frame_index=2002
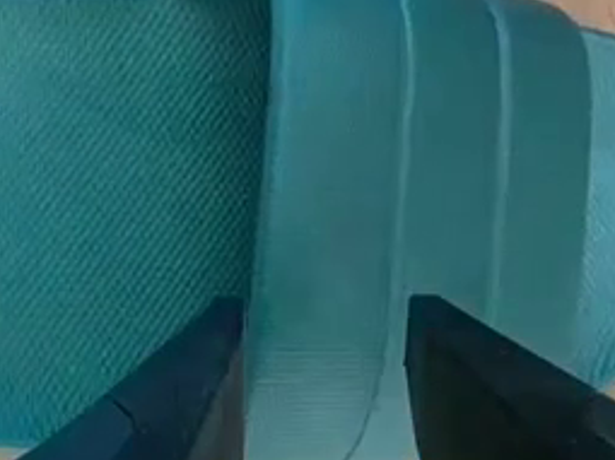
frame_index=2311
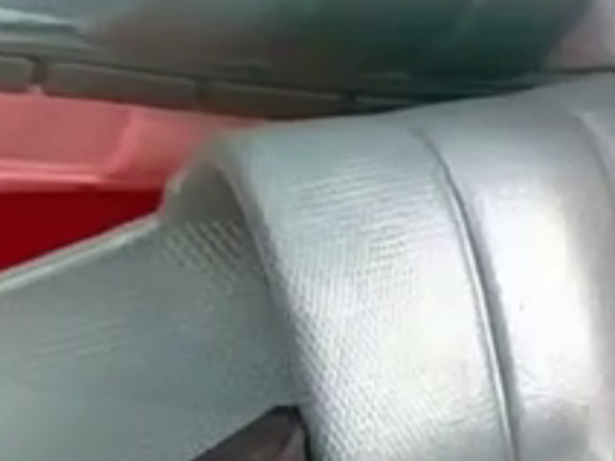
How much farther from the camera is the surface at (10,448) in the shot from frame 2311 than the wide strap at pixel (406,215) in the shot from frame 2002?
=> 26 mm
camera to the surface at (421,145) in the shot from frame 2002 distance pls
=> 127 mm
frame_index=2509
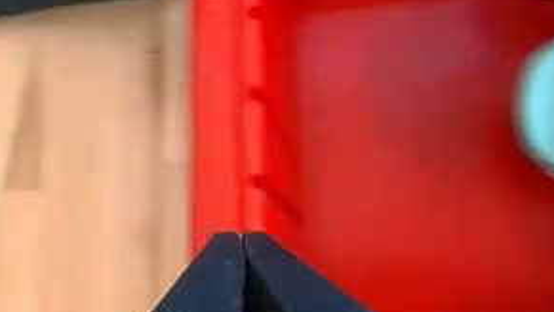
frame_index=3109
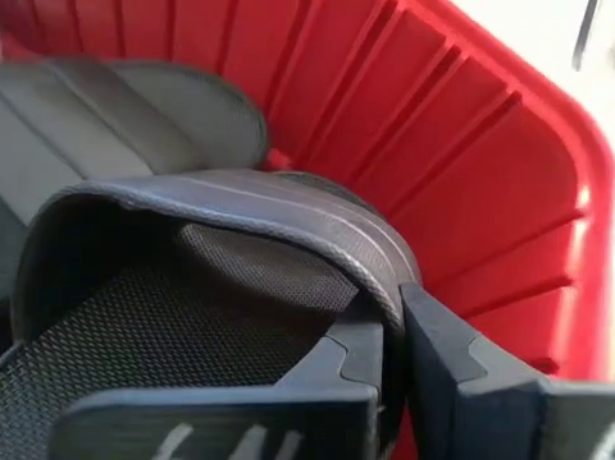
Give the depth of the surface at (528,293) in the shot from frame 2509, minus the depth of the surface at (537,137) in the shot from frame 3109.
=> 218 mm
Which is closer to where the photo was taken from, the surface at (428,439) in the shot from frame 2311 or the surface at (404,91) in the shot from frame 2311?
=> The surface at (428,439) in the shot from frame 2311
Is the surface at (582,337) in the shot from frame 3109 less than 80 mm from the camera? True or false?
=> False
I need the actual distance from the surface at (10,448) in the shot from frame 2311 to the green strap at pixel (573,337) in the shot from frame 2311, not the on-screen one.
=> 91 mm
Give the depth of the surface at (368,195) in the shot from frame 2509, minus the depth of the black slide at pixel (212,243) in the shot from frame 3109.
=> 254 mm
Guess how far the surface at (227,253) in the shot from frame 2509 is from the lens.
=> 92 mm
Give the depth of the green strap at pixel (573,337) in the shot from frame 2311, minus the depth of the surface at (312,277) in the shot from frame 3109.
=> -32 mm
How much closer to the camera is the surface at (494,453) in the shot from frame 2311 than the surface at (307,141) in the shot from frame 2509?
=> 306 mm
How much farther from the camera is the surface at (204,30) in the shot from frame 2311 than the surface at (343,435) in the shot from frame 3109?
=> 113 mm
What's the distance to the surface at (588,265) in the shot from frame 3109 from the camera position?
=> 132 mm
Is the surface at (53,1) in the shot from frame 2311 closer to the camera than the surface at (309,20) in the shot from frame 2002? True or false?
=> False
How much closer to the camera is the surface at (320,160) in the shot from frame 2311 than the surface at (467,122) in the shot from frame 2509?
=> 289 mm
